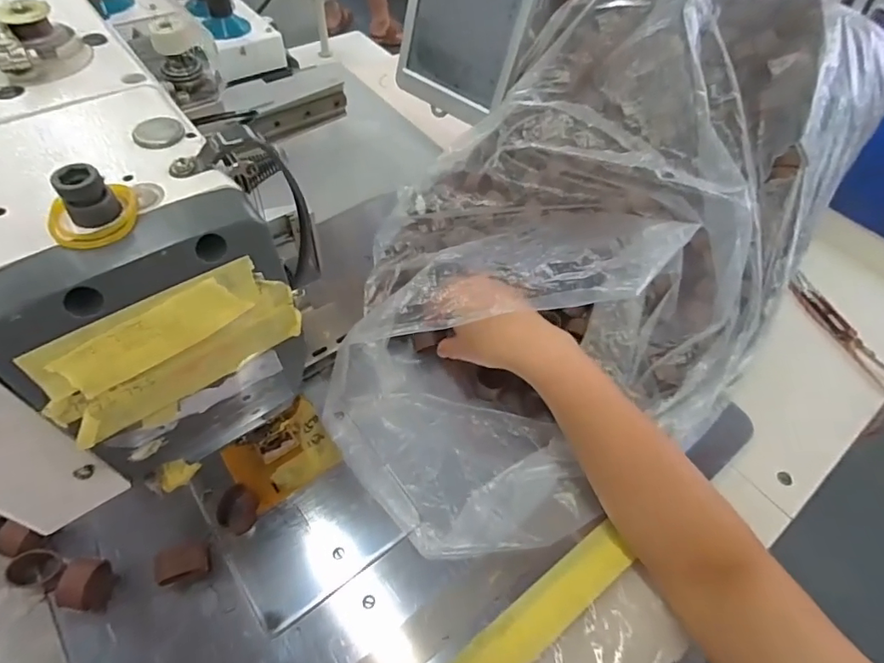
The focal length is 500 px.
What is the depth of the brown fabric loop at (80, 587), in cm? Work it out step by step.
Edge pixels: (55, 587), (113, 587)
Actual span ≈ 3.9 cm
Apparent span = 113 − 55 = 58 px
Distance = focal length × actual span ÷ apparent span = 500 × 3.9 ÷ 58 = 33.6 cm
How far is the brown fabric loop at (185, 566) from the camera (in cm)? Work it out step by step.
Edge pixels: (153, 568), (210, 555)
Actual span ≈ 4.0 cm
Apparent span = √((210 − 153)² + (568 − 555)²) = 58 px
Distance = focal length × actual span ÷ apparent span = 500 × 4.0 ÷ 58 = 34.5 cm
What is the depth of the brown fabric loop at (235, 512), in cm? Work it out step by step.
Edge pixels: (237, 483), (237, 535)
Actual span ≈ 3.8 cm
Apparent span = 535 − 483 = 52 px
Distance = focal length × actual span ÷ apparent span = 500 × 3.8 ÷ 52 = 36.5 cm
